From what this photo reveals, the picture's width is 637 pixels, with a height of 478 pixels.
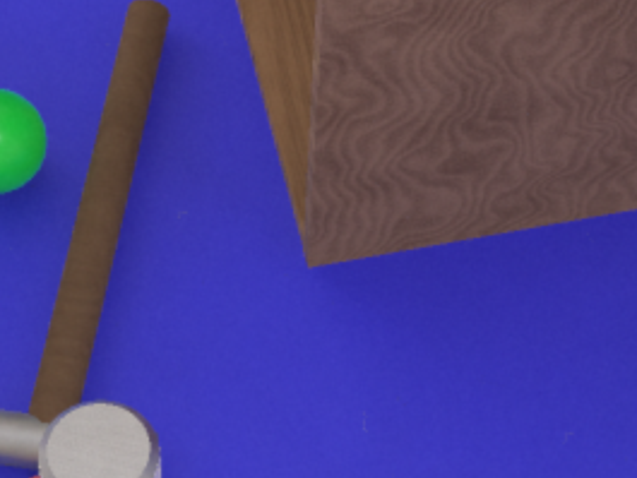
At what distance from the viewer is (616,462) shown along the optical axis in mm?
1103

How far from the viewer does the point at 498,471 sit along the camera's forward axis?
1.097 metres

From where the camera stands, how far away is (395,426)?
1.109 metres

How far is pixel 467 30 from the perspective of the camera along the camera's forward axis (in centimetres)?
101.5

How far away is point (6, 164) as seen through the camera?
1141 millimetres

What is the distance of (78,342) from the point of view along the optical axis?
3.617 ft

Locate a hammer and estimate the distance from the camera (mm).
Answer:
(80, 267), 1125 mm
